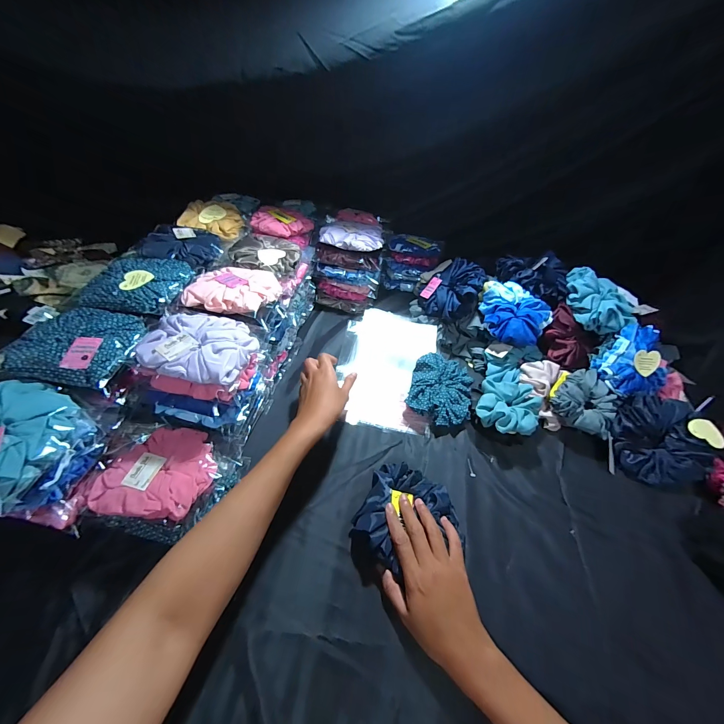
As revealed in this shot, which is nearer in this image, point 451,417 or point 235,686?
point 235,686

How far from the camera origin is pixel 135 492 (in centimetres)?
34.8

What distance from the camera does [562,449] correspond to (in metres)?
0.506

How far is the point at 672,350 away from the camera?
2.118 feet

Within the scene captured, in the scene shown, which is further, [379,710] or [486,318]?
[486,318]

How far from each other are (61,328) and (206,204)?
0.384 m

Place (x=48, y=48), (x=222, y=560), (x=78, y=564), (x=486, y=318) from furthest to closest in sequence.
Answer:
(x=48, y=48) > (x=486, y=318) > (x=78, y=564) > (x=222, y=560)

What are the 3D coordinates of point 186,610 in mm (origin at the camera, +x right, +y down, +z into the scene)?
(-146, 207, 259)

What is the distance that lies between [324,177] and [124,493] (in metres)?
0.853

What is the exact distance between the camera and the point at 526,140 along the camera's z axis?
2.049 feet

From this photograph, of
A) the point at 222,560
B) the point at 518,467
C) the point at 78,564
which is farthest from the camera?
the point at 518,467

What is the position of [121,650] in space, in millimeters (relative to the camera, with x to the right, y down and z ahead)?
(-172, 207, 223)

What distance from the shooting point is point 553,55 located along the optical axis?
0.517 meters

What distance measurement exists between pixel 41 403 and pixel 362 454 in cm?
38.4

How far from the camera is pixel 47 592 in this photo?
336mm

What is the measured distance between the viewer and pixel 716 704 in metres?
0.322

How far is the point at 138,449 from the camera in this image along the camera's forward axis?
0.379 metres

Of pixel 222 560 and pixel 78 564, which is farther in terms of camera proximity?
pixel 78 564

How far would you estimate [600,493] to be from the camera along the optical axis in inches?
18.23

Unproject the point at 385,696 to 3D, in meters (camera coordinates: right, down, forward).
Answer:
(0.023, 0.333, 0.310)

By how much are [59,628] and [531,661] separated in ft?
1.601

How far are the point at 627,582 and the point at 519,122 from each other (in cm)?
77.2

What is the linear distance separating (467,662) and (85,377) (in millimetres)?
497
